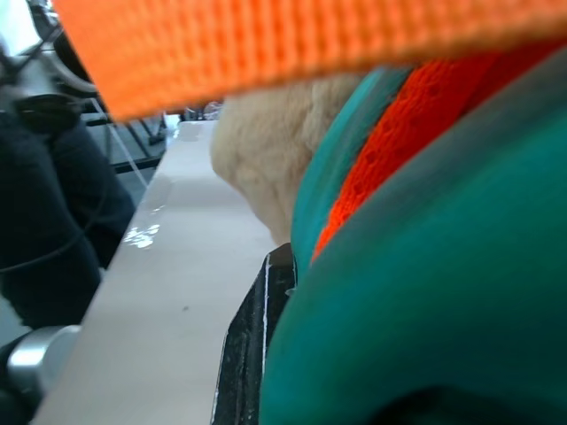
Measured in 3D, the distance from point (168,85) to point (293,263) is 4 centimeters.
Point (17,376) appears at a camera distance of 32 centimeters.
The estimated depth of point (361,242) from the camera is 5 centimeters.
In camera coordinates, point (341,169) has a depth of 6 centimeters.
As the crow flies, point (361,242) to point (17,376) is 40 centimeters.
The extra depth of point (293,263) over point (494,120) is 3 centimeters.
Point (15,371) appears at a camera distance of 32 centimeters.
